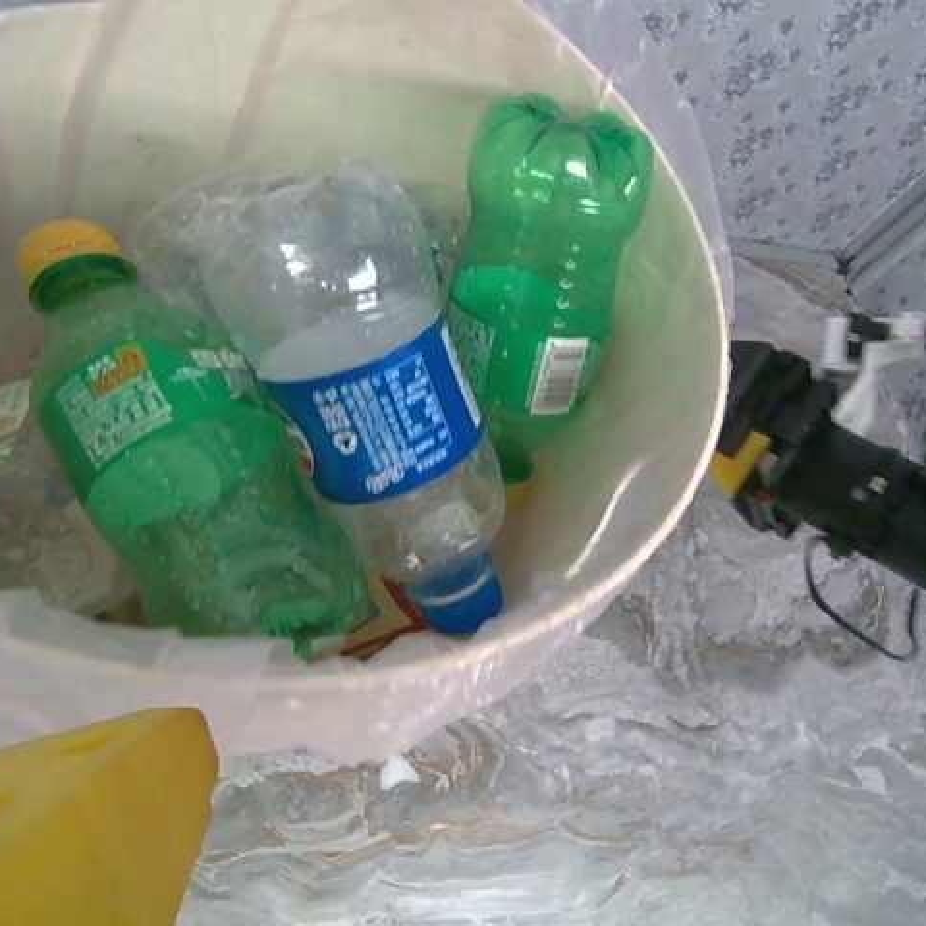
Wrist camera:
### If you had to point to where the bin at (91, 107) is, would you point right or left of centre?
Left

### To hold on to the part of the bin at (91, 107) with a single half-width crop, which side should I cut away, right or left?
Right

